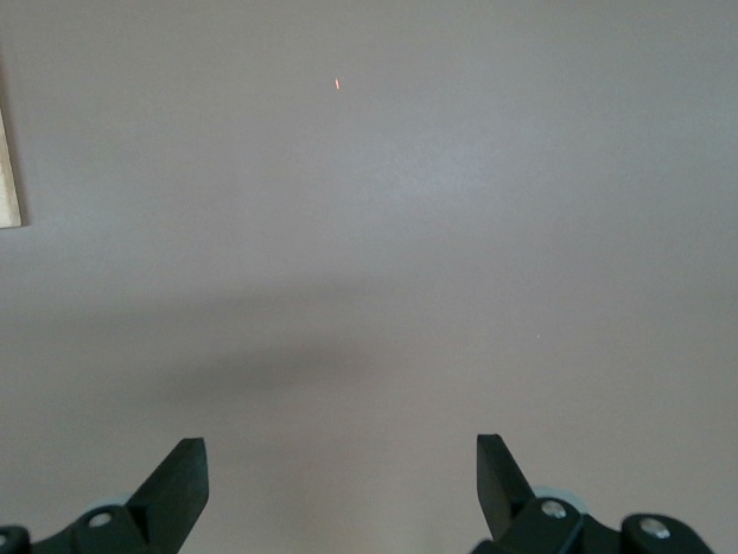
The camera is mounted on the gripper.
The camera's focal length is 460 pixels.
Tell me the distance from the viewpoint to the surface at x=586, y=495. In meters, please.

0.631

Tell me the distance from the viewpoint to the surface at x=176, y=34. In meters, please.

0.558

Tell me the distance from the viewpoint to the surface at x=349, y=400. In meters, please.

0.614

